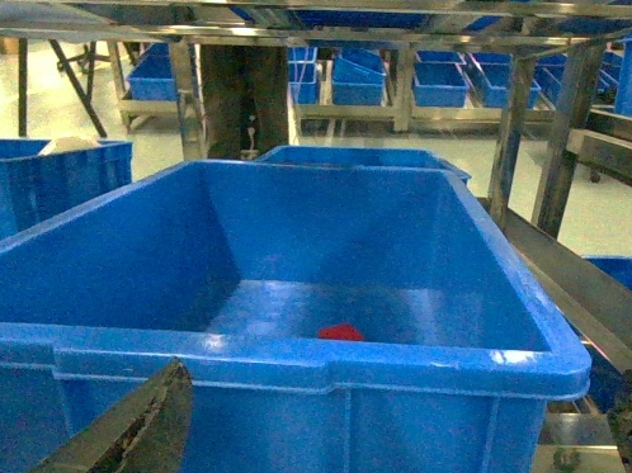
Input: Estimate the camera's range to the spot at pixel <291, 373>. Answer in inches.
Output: 8.2 in
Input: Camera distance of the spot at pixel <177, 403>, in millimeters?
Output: 92 mm
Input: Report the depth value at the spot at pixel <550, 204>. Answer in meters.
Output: 1.022 m
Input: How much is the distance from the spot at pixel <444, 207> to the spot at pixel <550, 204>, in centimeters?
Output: 52.6 cm
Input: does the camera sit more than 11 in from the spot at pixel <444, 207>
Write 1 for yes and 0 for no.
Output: 1
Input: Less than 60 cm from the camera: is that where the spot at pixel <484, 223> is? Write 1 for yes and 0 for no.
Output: 1
